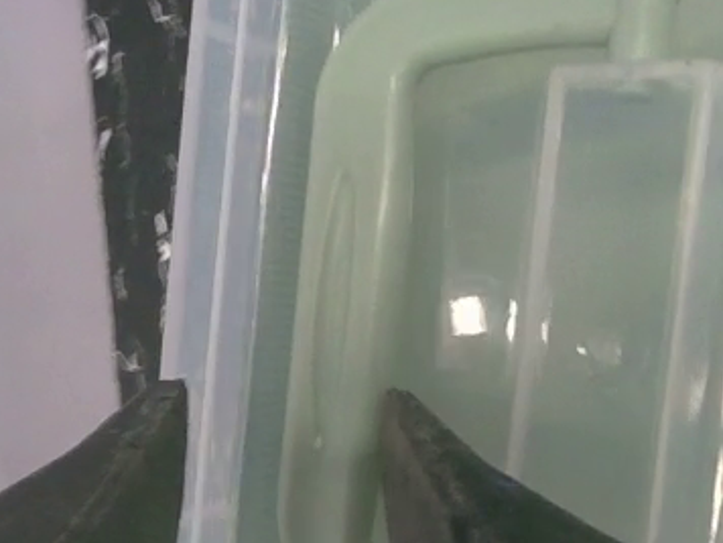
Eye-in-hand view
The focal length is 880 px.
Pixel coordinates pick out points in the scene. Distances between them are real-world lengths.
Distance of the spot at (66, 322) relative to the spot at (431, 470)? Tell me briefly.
Straight line: 17.4 inches.
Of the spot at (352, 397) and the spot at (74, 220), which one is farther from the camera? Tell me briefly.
The spot at (74, 220) is farther.
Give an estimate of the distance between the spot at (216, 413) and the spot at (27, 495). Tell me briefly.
About 3.0 inches, straight-line.
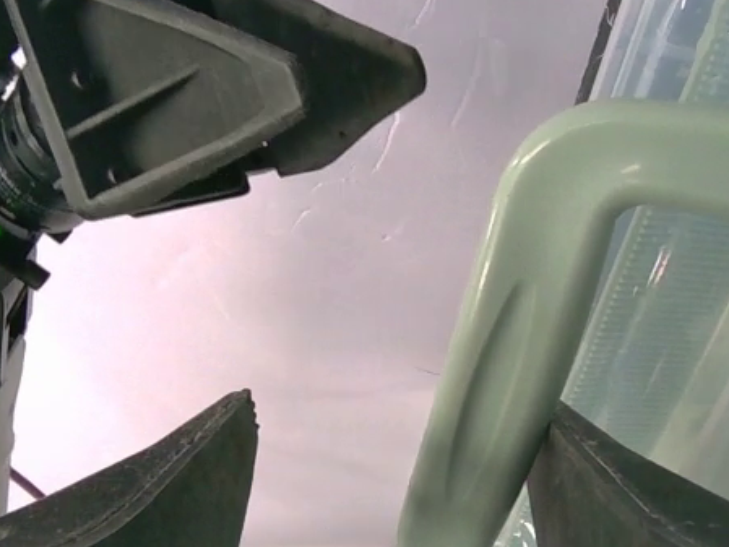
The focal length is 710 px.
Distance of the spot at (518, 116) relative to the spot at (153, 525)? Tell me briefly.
Straight line: 23.1 inches.
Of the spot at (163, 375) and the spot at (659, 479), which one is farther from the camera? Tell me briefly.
The spot at (163, 375) is farther.
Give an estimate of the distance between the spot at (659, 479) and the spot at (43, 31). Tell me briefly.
About 7.8 inches, straight-line.
